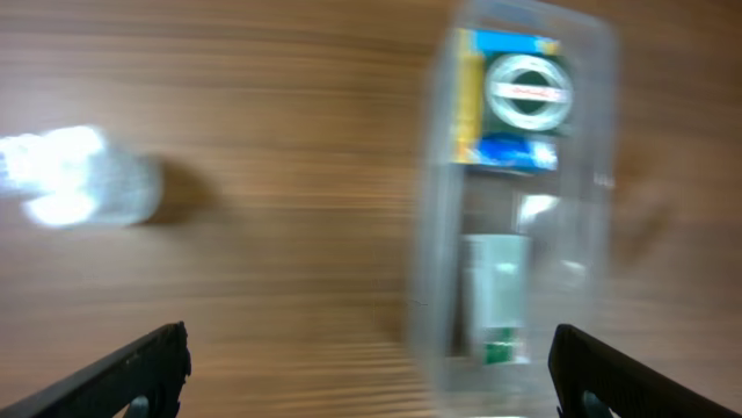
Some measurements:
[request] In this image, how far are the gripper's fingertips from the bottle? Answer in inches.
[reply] approximately 8.5 inches
